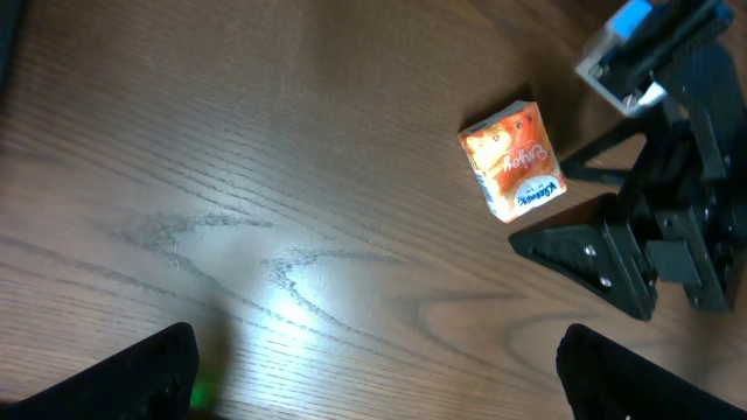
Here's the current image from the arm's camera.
the depth at the orange-red packet? Answer: 26.0 centimeters.
What lateral offset do the fingertips have to make up to be aligned with the orange-red packet? Answer: Right 9.0 centimeters.
